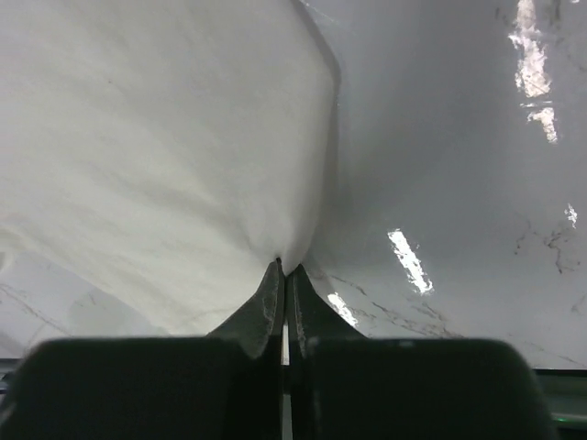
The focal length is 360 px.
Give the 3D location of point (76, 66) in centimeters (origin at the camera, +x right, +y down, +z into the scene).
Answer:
(-7.4, -5.3, 12.2)

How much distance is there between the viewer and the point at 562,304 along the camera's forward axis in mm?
122

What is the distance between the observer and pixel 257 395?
51 mm

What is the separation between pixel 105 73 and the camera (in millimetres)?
120

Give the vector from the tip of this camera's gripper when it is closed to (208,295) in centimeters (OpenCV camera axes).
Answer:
(-4.3, 2.0, 4.6)

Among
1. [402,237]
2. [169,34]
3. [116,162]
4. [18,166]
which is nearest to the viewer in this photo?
[169,34]

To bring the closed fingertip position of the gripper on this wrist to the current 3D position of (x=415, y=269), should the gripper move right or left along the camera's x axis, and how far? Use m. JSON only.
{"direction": "right", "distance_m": 0.048}

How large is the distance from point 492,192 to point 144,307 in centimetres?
20.7

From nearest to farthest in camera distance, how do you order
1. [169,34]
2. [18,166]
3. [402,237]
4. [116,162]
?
[169,34]
[402,237]
[116,162]
[18,166]

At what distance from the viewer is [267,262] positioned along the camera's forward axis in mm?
158

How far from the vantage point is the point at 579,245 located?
10.6cm

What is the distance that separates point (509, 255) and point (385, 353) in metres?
0.104

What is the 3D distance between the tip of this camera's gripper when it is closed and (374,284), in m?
0.036

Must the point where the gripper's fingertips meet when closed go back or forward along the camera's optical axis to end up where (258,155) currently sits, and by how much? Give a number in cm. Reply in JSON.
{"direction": "back", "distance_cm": 2.8}

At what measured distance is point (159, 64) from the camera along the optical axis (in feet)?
0.363

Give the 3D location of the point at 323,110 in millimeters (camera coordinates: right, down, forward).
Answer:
(9, -32, 103)

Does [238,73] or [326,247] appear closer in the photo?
[238,73]

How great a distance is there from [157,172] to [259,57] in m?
0.068

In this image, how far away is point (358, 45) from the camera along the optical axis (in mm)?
90

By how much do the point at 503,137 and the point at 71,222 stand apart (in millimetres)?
200

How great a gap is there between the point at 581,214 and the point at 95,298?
10.70 inches

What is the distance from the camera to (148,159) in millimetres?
140

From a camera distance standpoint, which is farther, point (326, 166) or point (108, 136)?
point (108, 136)

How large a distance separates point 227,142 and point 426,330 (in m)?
0.114

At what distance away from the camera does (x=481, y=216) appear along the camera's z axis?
0.362ft

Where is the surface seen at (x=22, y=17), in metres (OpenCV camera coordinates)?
(-0.088, -0.067, 0.117)

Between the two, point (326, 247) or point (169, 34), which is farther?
point (326, 247)
